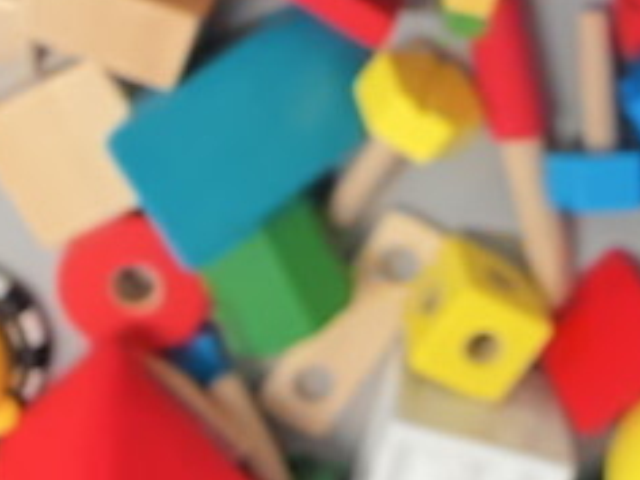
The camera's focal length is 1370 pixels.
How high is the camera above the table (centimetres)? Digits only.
39.6
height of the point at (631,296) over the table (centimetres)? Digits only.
1.5
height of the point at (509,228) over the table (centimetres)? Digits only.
0.0
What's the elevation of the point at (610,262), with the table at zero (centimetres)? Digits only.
0.0
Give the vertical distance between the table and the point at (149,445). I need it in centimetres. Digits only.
4.7
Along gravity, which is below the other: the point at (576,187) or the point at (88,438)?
point at (576,187)
